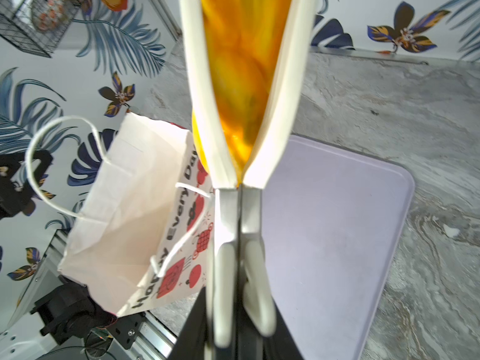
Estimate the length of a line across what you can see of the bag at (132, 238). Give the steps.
Real size ≈ 23.7 cm
Opposite edges: (124, 118), (137, 312)
Apparent size = √((137 − 124)² + (312 − 118)²) = 194 px
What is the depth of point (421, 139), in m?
0.408
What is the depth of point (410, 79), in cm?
44.8
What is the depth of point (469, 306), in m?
0.321
